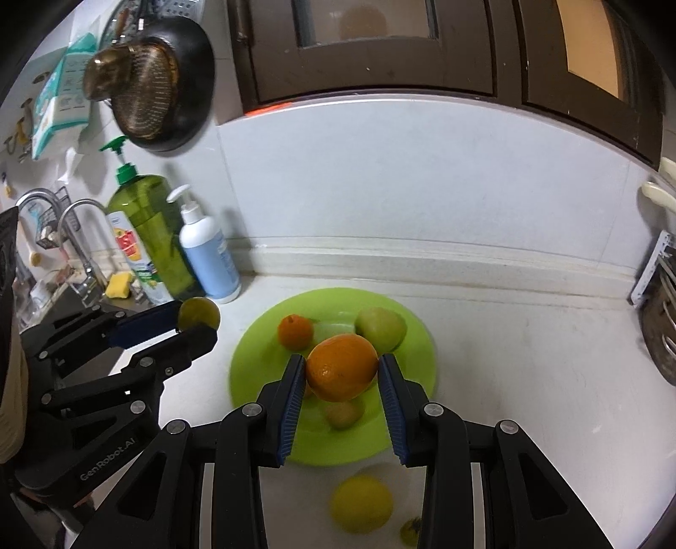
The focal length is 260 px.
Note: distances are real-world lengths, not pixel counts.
The estimated distance from point <162, 346> to point <282, 251> is 30 centimeters.
Measured from the camera, the farther of point <282, 251> and point <395, 351> is point <282, 251>.
The image puts point <430, 190> at a depth of 29 centimeters.
